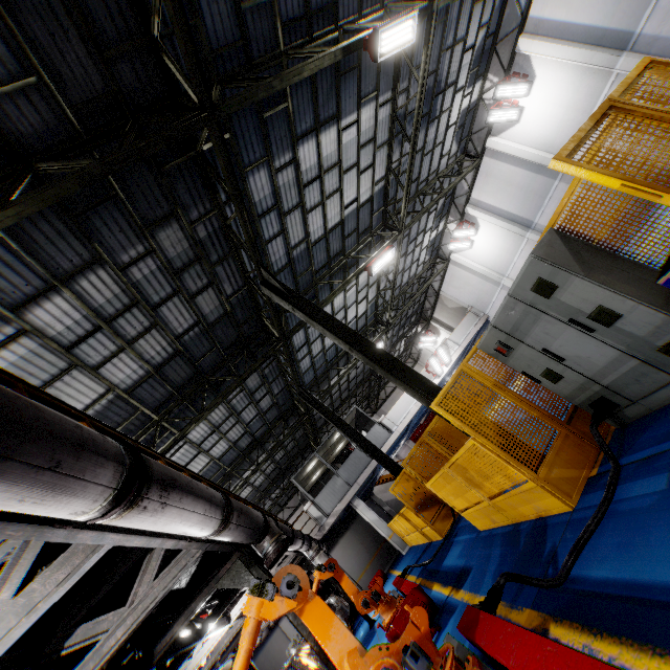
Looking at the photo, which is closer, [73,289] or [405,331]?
[73,289]

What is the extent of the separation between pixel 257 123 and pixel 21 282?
6.01 meters

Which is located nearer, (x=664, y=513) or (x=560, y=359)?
(x=664, y=513)

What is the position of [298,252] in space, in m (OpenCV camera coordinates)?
(-1.30, -2.97, 12.10)

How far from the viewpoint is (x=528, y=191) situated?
17828 mm

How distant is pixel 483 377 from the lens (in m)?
5.64

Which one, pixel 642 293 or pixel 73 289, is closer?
pixel 642 293

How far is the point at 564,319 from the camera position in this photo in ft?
13.7

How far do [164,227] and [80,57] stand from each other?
3124mm

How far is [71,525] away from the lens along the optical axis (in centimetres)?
219

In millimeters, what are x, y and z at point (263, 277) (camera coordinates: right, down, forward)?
(-2035, -1619, 9508)

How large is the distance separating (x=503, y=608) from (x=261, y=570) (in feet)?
11.9

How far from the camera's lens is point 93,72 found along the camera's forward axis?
5.42m

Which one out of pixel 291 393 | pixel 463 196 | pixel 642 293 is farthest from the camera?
pixel 463 196

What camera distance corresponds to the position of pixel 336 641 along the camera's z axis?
3.31m

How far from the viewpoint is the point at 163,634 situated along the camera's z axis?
5.36 meters

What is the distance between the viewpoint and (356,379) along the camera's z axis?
26234 millimetres

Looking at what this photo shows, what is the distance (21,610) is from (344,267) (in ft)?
45.9

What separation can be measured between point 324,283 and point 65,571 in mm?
12114

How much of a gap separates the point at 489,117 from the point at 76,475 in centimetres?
1976

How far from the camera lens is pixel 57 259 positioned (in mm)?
6406

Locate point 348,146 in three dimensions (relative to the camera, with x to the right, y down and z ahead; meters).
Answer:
(0.43, -6.25, 11.09)

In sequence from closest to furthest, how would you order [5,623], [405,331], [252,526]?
[5,623] → [252,526] → [405,331]
